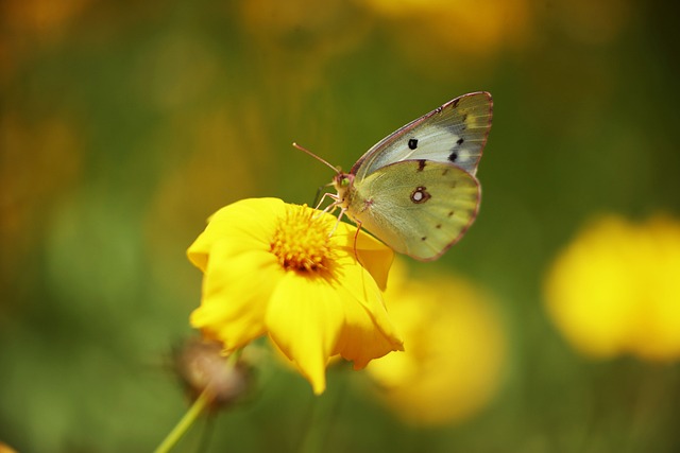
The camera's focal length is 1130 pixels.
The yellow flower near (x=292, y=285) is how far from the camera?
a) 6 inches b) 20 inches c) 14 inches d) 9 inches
a)
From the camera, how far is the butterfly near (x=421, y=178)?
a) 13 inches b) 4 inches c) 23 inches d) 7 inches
d)
